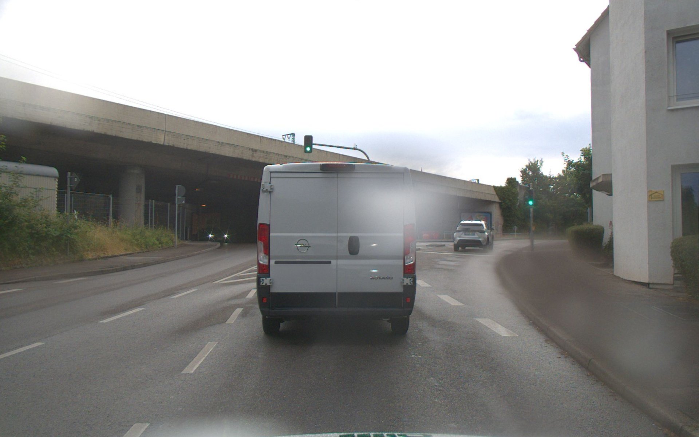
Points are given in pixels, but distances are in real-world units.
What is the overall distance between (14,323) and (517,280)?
10387 millimetres

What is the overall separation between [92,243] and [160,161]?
16560 millimetres

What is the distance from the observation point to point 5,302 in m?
11.5

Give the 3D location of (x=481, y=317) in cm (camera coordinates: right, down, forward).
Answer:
(207, 159, 962)

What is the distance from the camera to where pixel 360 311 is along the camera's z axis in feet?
23.6

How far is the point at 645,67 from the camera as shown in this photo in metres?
12.8

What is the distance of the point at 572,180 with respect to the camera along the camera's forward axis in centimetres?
3470

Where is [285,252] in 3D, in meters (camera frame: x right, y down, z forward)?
(-0.86, 0.44, 7.20)

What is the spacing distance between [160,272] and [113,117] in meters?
17.3

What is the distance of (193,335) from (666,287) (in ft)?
31.7

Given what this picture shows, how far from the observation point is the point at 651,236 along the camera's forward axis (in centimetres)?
1248

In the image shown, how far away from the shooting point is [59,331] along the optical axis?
26.9 ft

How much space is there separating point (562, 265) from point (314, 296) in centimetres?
1312

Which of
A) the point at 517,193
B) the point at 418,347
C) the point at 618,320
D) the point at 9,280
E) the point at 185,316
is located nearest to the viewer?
the point at 418,347

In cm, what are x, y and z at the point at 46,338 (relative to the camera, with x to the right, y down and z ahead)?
(-402, 154, 765)

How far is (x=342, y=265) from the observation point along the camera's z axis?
23.9 feet

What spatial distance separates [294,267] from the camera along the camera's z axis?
283 inches

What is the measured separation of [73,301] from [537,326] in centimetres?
865

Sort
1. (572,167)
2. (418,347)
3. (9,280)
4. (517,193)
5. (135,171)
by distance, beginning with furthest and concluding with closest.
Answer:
1. (517,193)
2. (135,171)
3. (572,167)
4. (9,280)
5. (418,347)

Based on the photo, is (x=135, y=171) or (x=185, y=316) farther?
(x=135, y=171)

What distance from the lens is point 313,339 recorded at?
23.5 ft
